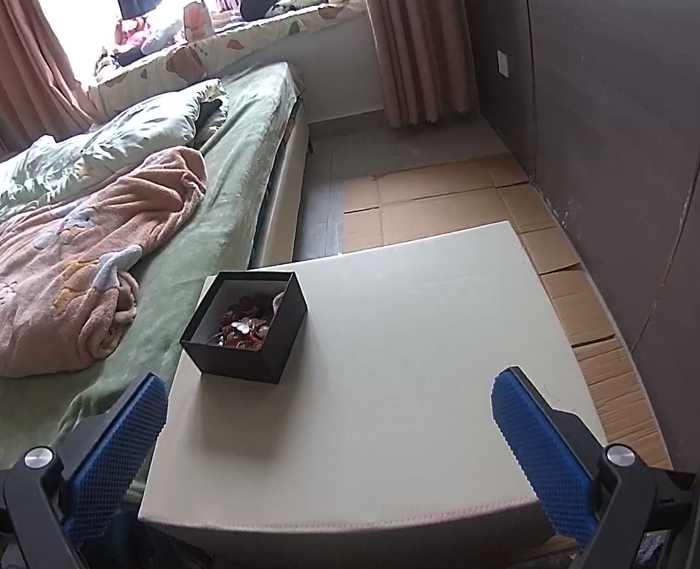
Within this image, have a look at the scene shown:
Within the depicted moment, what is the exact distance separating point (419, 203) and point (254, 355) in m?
1.12

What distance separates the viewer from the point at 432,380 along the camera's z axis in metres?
0.40

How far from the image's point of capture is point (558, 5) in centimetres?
75.4

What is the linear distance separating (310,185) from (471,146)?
709 mm

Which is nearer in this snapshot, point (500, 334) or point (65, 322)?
point (500, 334)

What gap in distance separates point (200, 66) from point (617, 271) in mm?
1917

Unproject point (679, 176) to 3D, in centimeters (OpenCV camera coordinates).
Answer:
(57.8, -17.1, 52.5)

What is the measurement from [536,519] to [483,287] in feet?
0.88

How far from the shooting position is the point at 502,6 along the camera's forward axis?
3.629 ft

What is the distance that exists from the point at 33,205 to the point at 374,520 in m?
1.30

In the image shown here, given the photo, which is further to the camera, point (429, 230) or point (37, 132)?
point (37, 132)

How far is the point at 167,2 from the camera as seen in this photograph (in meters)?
2.06

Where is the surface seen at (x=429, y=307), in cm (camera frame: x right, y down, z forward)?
(9.2, 2.7, 46.9)

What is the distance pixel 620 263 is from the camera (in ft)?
2.66

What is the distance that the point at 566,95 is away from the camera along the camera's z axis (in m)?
0.90

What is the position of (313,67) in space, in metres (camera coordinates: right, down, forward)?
(-0.163, -1.015, 1.734)

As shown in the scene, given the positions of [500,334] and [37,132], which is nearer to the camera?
[500,334]

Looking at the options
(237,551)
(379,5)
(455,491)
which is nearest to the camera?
(455,491)

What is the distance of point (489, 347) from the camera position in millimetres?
407

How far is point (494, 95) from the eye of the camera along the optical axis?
153.7 cm

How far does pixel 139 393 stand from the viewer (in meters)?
0.10

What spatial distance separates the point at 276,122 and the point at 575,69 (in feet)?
2.96

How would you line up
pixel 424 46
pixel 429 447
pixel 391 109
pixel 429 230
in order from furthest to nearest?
pixel 391 109, pixel 424 46, pixel 429 230, pixel 429 447
